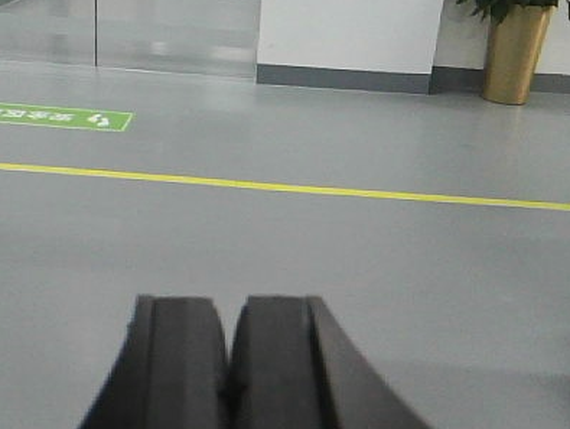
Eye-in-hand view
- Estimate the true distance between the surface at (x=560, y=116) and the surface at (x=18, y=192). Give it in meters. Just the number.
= 2.69
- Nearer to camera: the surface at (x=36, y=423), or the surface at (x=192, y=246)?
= surface at (x=36, y=423)
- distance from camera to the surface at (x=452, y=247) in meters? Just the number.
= 2.27
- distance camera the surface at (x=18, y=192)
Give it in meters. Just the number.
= 2.35
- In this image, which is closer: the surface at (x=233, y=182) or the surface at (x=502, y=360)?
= surface at (x=502, y=360)
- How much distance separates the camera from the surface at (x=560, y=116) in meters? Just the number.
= 3.71
